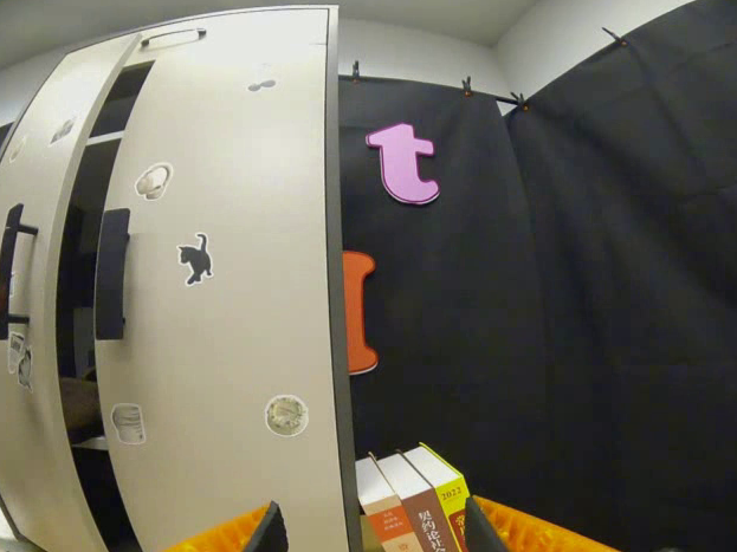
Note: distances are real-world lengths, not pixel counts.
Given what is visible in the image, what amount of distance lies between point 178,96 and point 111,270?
11.06 inches

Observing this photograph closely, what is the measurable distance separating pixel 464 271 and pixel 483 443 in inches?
20.45

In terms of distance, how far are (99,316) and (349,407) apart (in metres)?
0.270

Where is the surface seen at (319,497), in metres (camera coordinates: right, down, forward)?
(-0.052, 0.262, 0.331)

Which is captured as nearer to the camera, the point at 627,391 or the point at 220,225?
the point at 220,225

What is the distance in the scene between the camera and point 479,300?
37.42 inches

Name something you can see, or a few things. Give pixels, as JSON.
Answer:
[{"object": "shoe", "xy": [82, 403]}]

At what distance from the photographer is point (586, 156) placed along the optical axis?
0.862 m

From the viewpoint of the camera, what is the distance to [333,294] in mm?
382

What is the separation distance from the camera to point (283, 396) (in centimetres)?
34.7

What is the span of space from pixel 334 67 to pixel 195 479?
0.605m

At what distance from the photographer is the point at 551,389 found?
0.919m

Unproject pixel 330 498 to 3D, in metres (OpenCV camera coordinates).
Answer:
(-0.041, 0.265, 0.333)

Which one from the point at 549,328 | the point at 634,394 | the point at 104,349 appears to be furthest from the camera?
the point at 549,328

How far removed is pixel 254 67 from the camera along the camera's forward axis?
43.1cm

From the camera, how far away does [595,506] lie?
0.659 m

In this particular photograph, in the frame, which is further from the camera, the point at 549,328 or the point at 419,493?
the point at 549,328

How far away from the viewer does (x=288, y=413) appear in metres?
0.345
